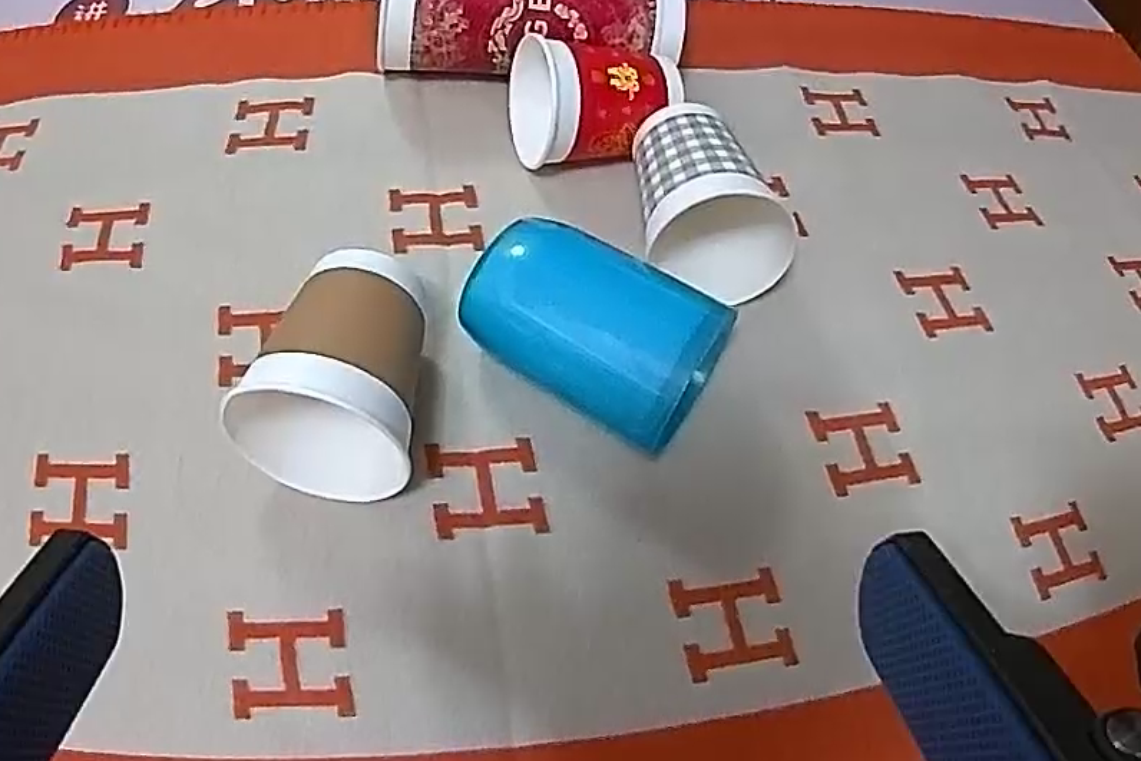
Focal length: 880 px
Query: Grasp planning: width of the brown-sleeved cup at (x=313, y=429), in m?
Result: About 0.06 m.
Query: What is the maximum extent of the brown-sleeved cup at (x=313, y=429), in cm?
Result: About 10 cm.
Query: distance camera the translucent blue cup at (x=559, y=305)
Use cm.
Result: About 36 cm.
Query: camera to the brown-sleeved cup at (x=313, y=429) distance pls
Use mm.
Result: About 380 mm.
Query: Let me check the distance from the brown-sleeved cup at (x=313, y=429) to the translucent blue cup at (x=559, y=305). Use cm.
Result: About 12 cm.
